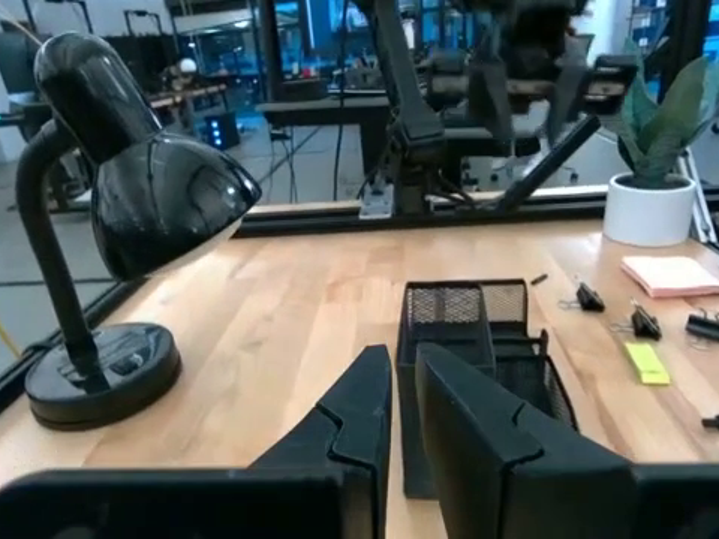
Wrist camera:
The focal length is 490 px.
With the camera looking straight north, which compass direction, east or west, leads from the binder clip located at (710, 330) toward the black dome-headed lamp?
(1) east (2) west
2

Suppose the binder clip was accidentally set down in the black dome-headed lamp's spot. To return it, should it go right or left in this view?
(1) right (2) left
1

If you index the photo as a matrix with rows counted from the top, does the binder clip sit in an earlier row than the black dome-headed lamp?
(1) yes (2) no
2

